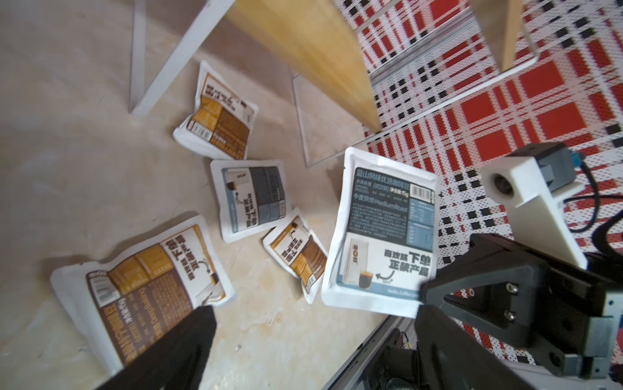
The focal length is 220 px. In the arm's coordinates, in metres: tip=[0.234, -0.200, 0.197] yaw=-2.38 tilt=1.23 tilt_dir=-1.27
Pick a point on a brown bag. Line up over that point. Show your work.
Brown bag: at (144, 280)
Where the gripper would land: (165, 324)
Error right in the image ~ -0.026 m
Error up in the image ~ 0.029 m
Image right, in the arm's axes = (cos(yaw), sin(yaw)) = (cos(-2.38), sin(-2.38)) = (-0.724, -0.690)
Image up, in the arm's axes = (-sin(yaw), cos(yaw)) = (0.690, -0.724)
Move = error right * image right + error up * image up = -0.026 * (-0.724, -0.690) + 0.029 * (0.690, -0.724) = (0.039, -0.003) m
Goal = tip + move = (0.234, -0.200) + (0.039, -0.003) = (0.273, -0.203) m
Length of the move = sqrt(0.039**2 + (-0.003)**2) = 0.039 m
Lined up already (within 0.02 m)? 0.039 >= 0.02, so no
